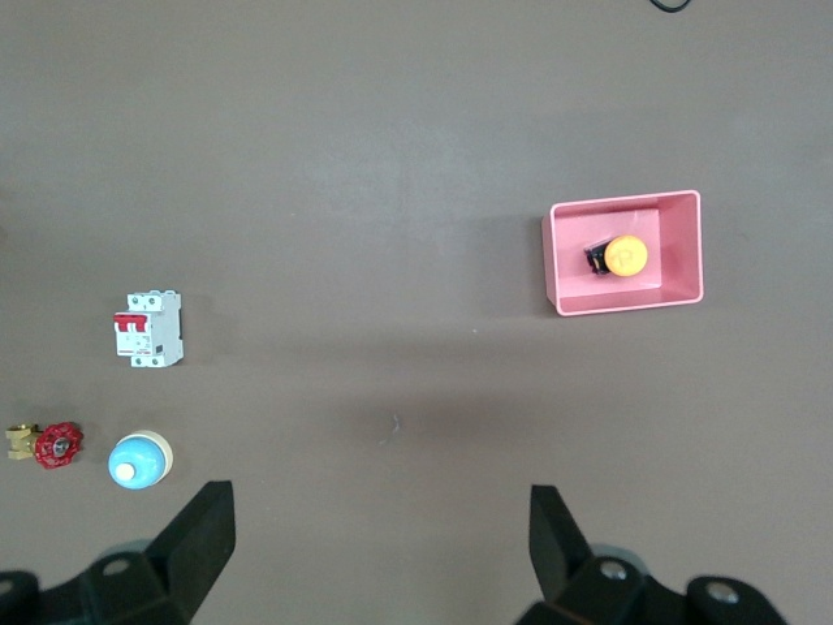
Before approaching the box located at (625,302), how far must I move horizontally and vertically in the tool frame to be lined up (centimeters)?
Go 22.2 cm to the right and 3.1 cm up.
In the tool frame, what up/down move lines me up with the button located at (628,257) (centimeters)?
You'd move 7.7 cm up.
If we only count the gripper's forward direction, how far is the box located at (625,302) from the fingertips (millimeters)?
About 349 mm.
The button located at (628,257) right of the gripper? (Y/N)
Y
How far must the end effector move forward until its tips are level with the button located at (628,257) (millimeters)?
Around 318 mm to go.
